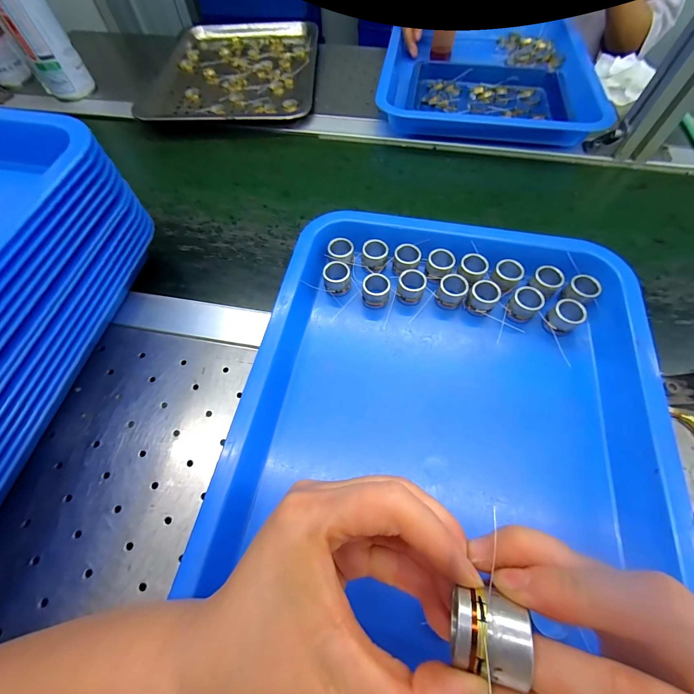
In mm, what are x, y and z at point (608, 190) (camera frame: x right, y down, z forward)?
(321, -192, 396)

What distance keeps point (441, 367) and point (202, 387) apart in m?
0.206

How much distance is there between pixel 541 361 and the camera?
27.3 centimetres

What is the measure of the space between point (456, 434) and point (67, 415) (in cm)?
31.7

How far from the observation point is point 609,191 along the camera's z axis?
0.397m

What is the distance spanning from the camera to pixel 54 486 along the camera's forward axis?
240mm

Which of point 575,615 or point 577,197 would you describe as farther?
point 577,197

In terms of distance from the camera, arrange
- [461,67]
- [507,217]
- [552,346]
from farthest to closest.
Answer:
1. [461,67]
2. [507,217]
3. [552,346]

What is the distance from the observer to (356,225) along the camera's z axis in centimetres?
31.3

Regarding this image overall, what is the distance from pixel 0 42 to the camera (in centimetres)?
48.3

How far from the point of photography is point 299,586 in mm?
112

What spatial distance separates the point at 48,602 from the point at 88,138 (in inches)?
12.92

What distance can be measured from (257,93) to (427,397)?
52.7 centimetres

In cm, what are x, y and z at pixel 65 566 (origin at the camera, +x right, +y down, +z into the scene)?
(-19.2, 15.0, 22.0)

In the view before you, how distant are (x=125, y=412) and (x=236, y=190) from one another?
0.288 metres

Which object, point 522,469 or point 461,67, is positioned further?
point 461,67

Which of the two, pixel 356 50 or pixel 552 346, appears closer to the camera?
pixel 552 346

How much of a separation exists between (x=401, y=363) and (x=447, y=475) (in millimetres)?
95

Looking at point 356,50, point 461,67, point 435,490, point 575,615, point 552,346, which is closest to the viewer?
point 575,615

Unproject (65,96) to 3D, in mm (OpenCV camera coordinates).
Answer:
(-426, -379, 489)

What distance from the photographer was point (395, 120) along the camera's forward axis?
437 millimetres

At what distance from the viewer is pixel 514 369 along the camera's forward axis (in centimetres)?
27.3

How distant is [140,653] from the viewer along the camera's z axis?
5.01 inches
